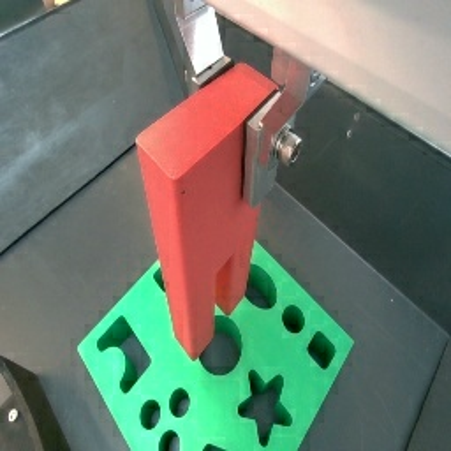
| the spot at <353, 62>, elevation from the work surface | 332 mm. |
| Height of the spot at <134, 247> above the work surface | 0 mm. |
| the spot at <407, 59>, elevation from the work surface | 338 mm. |
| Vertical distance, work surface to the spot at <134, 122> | 20 mm. |
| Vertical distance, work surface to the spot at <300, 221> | 0 mm. |
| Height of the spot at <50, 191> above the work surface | 22 mm. |
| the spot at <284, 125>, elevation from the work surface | 296 mm. |
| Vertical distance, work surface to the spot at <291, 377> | 49 mm. |
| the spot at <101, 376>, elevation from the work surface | 49 mm. |
